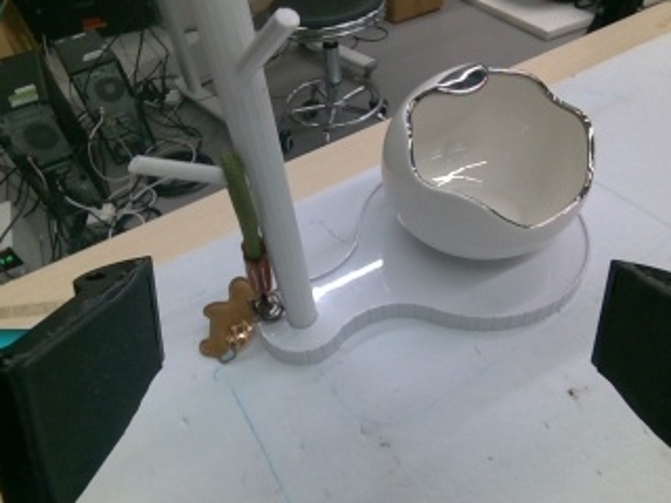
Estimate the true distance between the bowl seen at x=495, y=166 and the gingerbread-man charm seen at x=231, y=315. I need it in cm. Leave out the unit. 22.0
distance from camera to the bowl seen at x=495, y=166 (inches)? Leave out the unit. 13.4
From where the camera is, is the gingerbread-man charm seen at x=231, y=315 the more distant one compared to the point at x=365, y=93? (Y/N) N
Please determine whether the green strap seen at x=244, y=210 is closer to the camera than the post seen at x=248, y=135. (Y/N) N
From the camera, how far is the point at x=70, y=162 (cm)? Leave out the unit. 134.2
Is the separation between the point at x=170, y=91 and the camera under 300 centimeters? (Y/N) Y
